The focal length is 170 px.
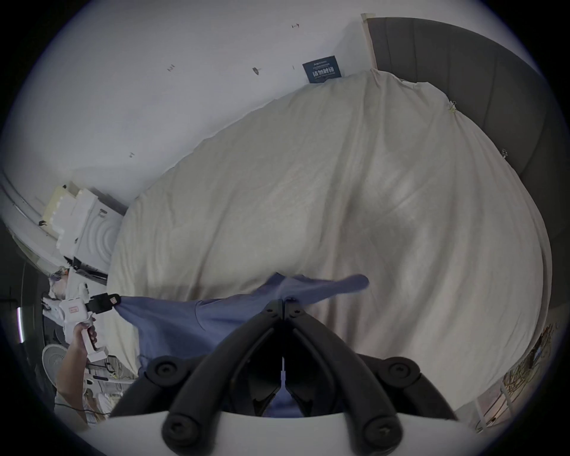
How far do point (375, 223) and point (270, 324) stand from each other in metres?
0.233

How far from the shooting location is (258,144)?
48.3 centimetres

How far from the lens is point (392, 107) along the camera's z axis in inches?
12.36

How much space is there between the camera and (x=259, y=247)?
31.8cm

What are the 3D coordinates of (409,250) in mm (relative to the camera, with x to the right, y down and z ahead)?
(185, 33, 205)

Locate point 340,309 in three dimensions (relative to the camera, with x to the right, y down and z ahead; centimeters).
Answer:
(8.1, 11.8, 21.8)

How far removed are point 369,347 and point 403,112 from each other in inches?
20.00

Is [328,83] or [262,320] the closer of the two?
[262,320]

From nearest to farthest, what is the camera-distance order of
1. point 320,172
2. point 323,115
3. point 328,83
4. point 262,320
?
point 262,320 < point 320,172 < point 323,115 < point 328,83

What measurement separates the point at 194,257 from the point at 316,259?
299 millimetres

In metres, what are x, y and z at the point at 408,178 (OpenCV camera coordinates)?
(0.221, -0.089, 0.241)

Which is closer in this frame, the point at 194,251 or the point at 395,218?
the point at 395,218

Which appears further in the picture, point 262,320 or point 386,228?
point 386,228

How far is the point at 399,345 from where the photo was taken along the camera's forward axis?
0.521 ft

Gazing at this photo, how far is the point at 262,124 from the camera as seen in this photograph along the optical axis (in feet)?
1.793

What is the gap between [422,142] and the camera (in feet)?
0.806

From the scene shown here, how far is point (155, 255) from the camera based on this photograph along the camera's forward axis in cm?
47.0

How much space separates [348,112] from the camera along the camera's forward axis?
381 mm

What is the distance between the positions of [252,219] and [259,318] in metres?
0.285

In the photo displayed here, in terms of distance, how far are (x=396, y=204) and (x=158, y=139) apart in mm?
1212

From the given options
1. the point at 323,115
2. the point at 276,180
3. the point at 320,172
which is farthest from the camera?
the point at 323,115

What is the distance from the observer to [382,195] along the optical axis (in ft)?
0.832

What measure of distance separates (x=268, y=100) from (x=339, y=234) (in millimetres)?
838
